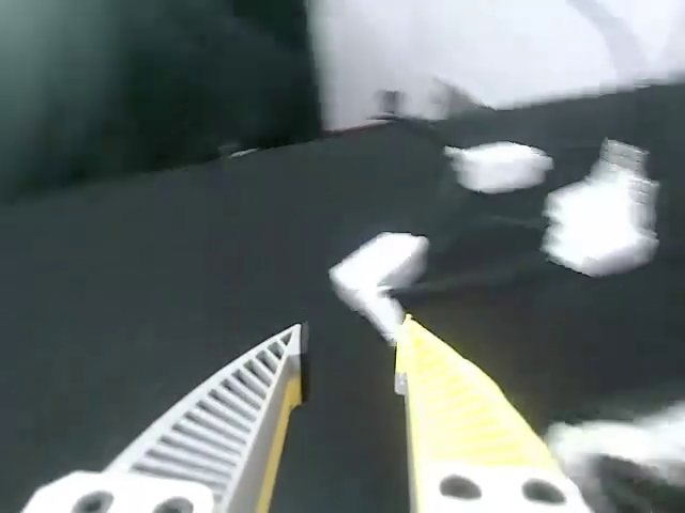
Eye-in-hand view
[request] Quick one: depth of the spot at (549, 271) in centimeters?
[reply] Approx. 32.2 cm.
[request] Give the depth of the spot at (542, 121) relative to the camera. In centimeters, please.
[reply] Approx. 47.6 cm.
[request] Between the spot at (420, 459) and the spot at (131, 310), which is nearer the lens?
[reply] The spot at (420, 459).
